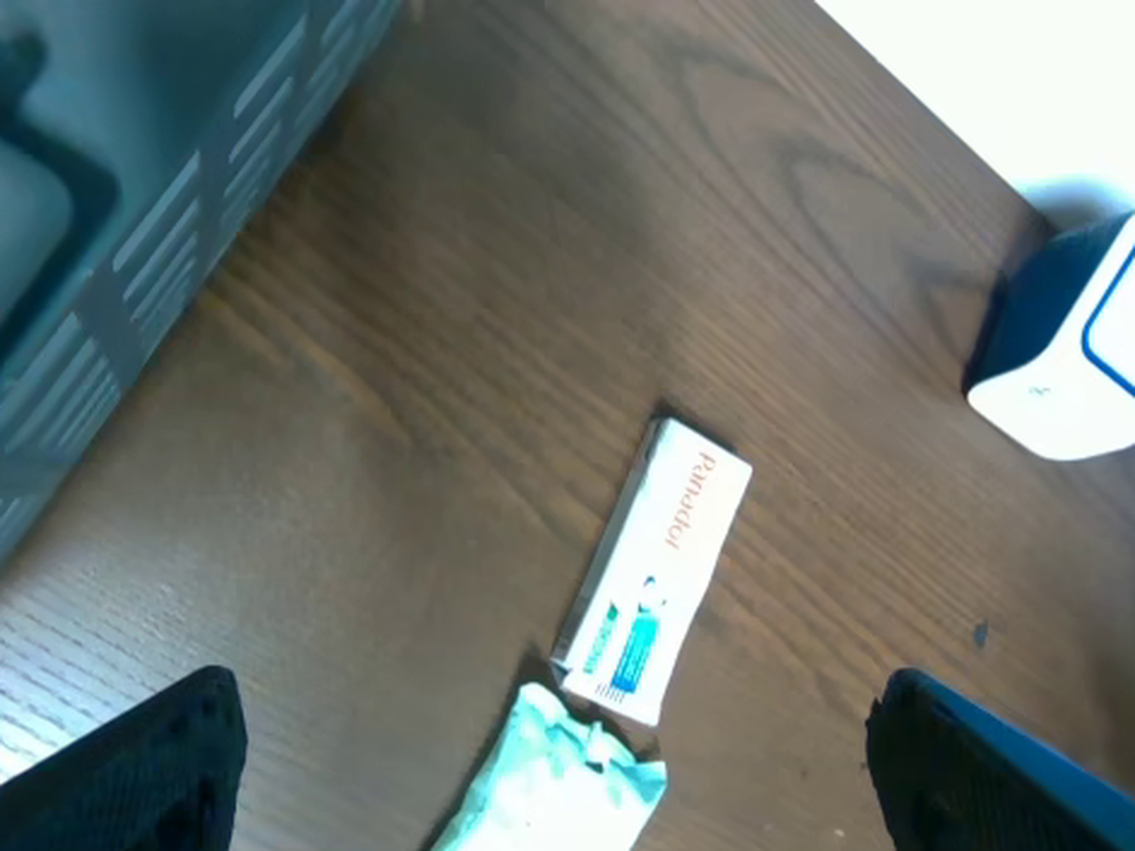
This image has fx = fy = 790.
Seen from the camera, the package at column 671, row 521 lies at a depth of 35.5 centimetres.
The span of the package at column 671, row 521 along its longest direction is 12.7 centimetres.
